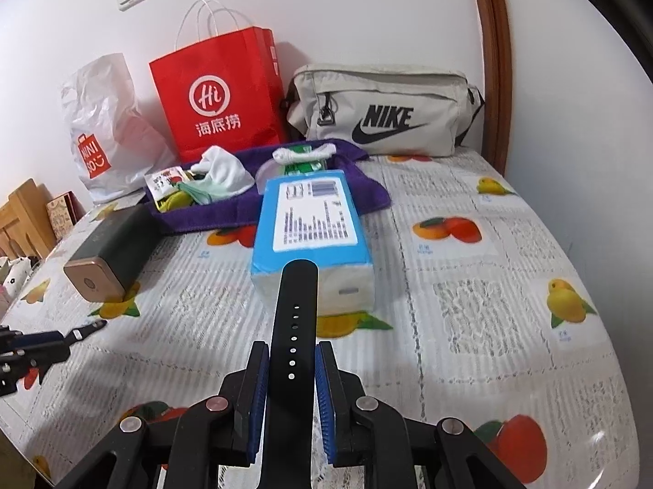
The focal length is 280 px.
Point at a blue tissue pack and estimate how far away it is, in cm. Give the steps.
Location: (314, 237)
Edge pixels: (252, 251), (366, 238)
Span in pixels = sqrt((366 - 252)^2 + (251 - 238)^2) = 115 px
True span: about 8.8 cm
Distance = focal length * true span / span in pixels = 280 * 8.8 / 115 = 21.4 cm
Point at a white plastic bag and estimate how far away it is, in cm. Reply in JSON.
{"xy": [107, 136], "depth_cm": 42.1}
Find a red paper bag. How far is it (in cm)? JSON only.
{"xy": [222, 95], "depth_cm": 43.7}
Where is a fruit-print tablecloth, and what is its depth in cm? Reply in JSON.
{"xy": [493, 315], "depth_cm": 19.6}
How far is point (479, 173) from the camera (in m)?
0.382
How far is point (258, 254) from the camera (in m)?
0.214
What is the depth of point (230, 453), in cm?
6.4
